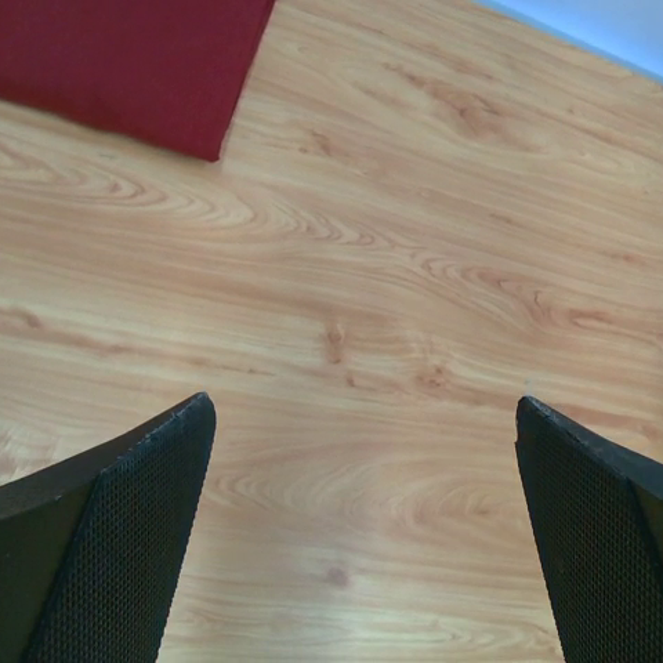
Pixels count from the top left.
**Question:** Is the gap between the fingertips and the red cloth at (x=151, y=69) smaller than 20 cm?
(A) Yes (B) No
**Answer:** B

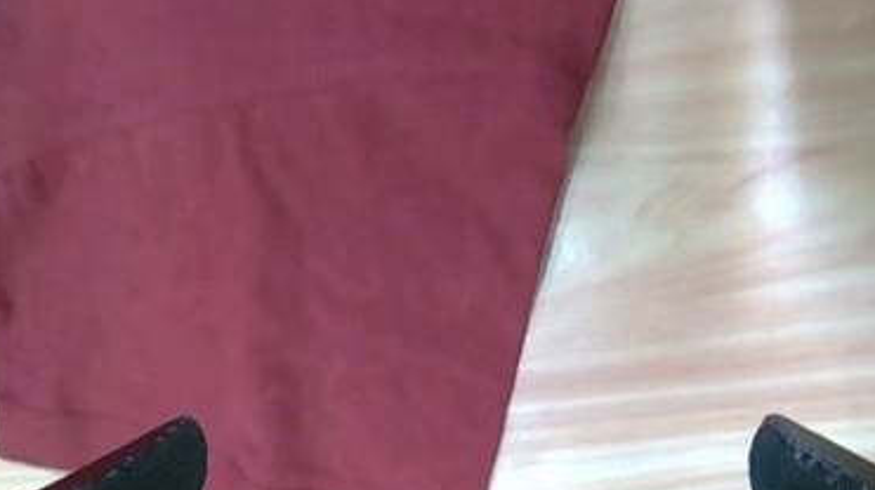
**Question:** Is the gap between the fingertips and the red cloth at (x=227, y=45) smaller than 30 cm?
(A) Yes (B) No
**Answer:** A

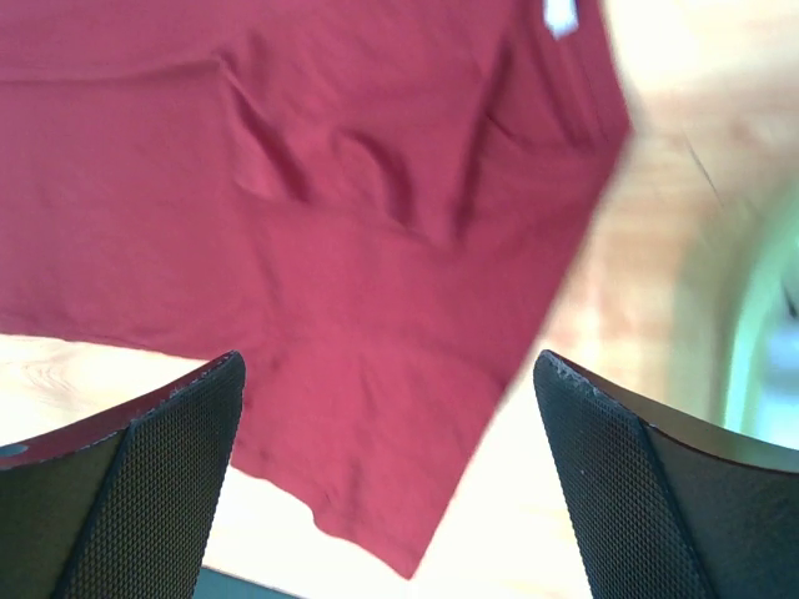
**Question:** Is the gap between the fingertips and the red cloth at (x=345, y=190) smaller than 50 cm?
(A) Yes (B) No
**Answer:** A

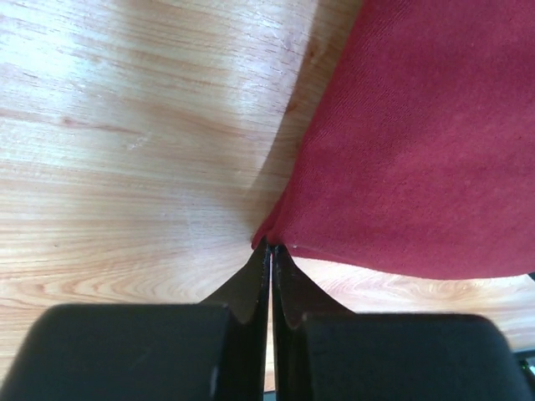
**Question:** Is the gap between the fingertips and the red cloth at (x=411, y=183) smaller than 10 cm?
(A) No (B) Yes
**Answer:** B

